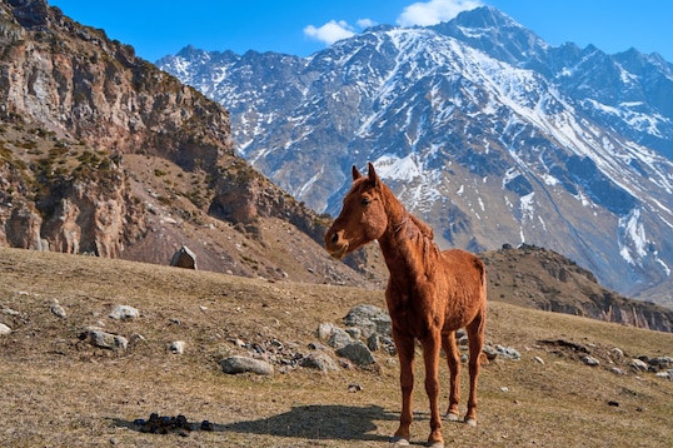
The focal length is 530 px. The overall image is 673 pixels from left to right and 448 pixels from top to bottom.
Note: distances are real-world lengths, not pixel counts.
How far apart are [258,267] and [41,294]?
62444mm

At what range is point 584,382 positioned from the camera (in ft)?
60.2

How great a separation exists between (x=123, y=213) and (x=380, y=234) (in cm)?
6846

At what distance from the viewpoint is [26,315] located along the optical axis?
46.4ft

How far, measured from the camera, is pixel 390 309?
31.2 ft

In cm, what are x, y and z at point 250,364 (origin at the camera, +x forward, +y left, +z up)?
(1371, 224, -369)

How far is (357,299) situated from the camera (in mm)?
25375

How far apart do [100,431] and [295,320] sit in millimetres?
11206

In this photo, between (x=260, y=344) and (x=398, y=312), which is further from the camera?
(x=260, y=344)

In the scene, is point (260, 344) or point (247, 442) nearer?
point (247, 442)

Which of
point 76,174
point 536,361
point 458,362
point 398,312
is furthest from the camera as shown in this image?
point 76,174

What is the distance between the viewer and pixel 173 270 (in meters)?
23.2

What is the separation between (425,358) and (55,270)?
51.0 ft

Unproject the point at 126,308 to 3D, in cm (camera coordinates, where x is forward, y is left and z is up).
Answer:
(1567, 626, -253)

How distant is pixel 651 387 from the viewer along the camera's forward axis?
65.3 feet

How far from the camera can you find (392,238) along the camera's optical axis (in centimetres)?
918

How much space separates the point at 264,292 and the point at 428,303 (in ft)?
43.8

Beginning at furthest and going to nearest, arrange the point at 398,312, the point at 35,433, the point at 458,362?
the point at 458,362 > the point at 398,312 > the point at 35,433

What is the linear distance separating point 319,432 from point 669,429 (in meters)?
10.2

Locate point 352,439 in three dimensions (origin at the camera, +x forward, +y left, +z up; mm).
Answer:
(8959, -269, -3701)

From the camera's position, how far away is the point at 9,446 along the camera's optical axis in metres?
6.75

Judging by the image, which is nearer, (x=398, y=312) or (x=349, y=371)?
(x=398, y=312)

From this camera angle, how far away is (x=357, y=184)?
8.83 m
